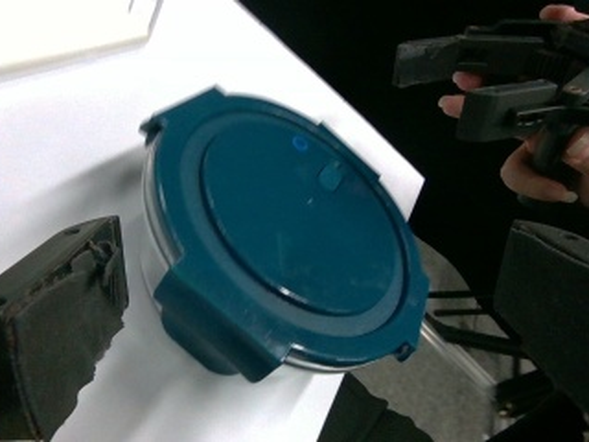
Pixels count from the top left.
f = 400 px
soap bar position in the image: Not in frame
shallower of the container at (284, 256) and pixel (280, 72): container at (284, 256)
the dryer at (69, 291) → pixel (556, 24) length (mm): Not found
